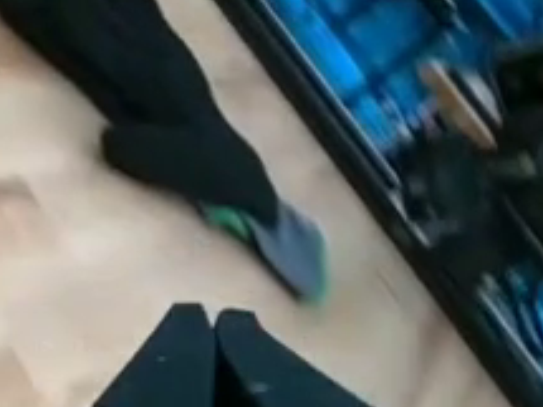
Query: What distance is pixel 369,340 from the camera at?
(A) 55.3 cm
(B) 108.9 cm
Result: A
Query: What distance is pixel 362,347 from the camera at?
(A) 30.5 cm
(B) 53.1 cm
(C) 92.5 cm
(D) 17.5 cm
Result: B
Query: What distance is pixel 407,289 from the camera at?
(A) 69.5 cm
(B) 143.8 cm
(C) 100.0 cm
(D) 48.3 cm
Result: A
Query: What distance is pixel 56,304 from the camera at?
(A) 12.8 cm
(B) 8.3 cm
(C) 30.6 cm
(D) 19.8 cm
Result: C
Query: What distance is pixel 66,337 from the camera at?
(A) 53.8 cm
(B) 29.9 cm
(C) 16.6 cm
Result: B
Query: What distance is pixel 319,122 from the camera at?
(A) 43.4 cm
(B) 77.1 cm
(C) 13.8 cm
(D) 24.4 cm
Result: B
